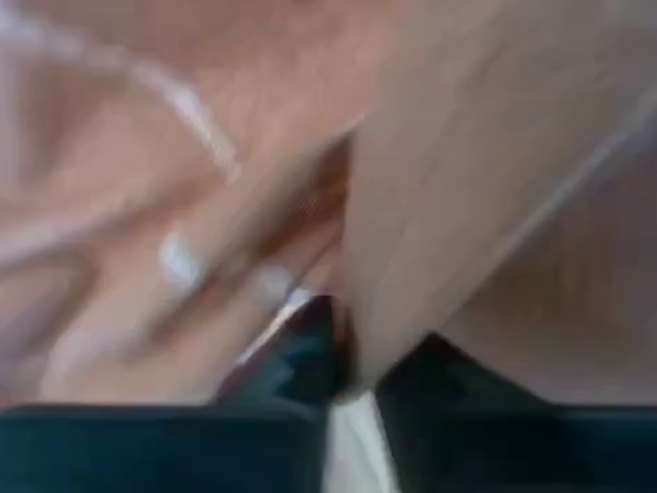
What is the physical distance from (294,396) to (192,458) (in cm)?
2.7

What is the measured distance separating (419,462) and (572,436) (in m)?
0.04

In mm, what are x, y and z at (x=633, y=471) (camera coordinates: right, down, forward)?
(25, 18, 37)

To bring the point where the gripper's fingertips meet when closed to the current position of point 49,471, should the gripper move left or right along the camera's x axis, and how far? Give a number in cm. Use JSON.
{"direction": "left", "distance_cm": 2.8}

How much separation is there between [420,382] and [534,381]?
83mm

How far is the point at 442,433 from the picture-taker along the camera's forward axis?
0.205 feet

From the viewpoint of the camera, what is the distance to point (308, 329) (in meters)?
0.08

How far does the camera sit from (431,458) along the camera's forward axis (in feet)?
0.22

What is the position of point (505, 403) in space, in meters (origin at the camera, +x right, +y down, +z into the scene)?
(0.023, 0.021, 0.059)

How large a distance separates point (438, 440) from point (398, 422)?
1.7 centimetres

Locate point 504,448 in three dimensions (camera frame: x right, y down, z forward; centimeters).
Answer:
(1.8, 2.1, 4.7)

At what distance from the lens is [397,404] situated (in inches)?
3.15

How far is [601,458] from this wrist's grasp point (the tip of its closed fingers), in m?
0.07

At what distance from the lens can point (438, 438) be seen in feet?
0.21

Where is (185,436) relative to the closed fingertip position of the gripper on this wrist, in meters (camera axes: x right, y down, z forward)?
(-0.017, -0.004, -0.076)

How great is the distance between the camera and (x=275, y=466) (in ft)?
0.11

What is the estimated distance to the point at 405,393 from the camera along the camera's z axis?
0.248 feet

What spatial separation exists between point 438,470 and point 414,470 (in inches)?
0.45

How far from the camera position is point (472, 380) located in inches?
2.61

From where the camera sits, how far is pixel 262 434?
34 millimetres
